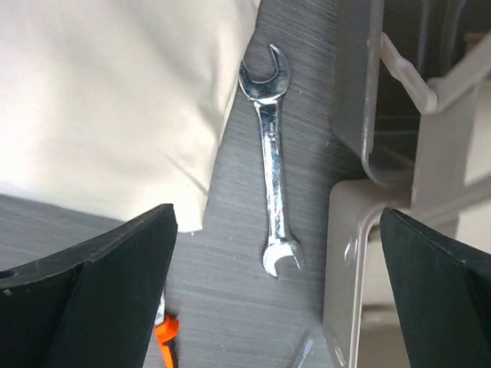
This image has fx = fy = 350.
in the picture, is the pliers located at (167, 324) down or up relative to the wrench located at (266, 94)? down
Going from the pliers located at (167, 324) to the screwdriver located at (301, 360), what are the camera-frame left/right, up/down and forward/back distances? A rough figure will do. 134mm right, 73mm down and 71mm forward
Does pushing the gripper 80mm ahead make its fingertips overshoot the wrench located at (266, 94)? no
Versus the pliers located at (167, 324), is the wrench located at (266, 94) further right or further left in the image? right
